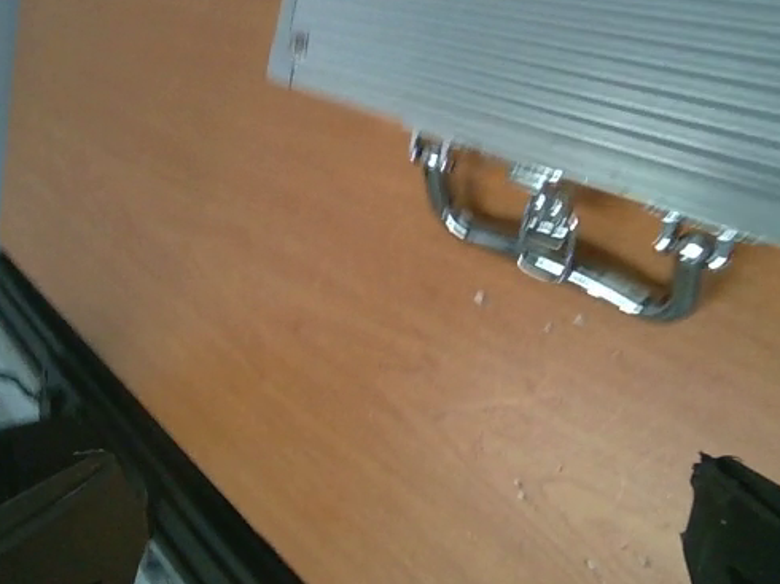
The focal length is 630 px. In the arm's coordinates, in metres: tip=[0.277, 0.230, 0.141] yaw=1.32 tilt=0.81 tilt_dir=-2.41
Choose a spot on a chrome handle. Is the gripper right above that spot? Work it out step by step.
Chrome handle: at (542, 245)
Spot straight below the gripper: (692, 368)
Error right in the image ~ -0.042 m
Error up in the image ~ 0.038 m
Image right, in the arm's axes = (cos(yaw), sin(yaw)) = (cos(1.32), sin(1.32)) = (0.248, 0.969)
Image up, in the arm's axes = (-sin(yaw), cos(yaw)) = (-0.969, 0.248)
Move = error right * image right + error up * image up = -0.042 * (0.248, 0.969) + 0.038 * (-0.969, 0.248) = (-0.047, -0.031) m
New position = tip + move = (0.277, 0.230) + (-0.047, -0.031) = (0.230, 0.199) m
Distance to move = sqrt((-0.047)**2 + (-0.031)**2) = 0.056 m
Lined up (within 0.02 m)? 0.056 >= 0.02, so no
